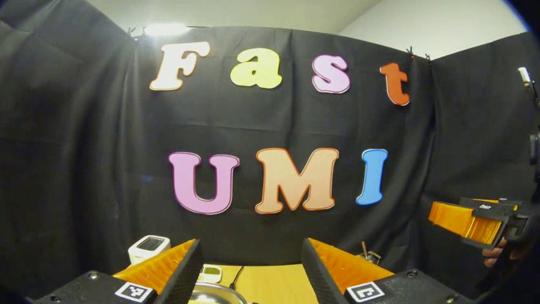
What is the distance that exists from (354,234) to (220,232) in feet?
2.017

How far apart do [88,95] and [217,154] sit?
2.249ft

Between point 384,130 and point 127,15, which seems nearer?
point 384,130

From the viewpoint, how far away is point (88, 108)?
2.061ft

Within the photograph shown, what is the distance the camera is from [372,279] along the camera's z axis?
0.075 m

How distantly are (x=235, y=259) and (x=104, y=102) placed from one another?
1.042 meters

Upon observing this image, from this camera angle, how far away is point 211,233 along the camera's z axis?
0.804m

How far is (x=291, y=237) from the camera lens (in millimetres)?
825

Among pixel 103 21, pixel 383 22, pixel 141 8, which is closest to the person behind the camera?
pixel 103 21

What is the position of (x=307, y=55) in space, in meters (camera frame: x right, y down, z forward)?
(0.180, -0.499, 0.840)

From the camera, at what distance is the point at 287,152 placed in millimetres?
793

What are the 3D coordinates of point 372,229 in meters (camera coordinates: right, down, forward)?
(0.499, 0.422, 0.846)

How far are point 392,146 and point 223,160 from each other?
0.758 metres

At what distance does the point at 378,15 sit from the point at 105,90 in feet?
7.350

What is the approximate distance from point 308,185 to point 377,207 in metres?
0.394

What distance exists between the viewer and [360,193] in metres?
0.839

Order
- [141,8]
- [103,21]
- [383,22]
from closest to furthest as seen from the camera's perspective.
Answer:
[103,21], [383,22], [141,8]

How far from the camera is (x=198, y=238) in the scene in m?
0.805

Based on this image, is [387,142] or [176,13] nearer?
[387,142]

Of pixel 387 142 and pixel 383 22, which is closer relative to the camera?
pixel 387 142

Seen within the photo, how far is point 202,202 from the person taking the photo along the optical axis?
80.1 centimetres

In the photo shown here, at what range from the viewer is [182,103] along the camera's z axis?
0.812 meters

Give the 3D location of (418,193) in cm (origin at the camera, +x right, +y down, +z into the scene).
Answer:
(79.2, 25.0, 87.0)
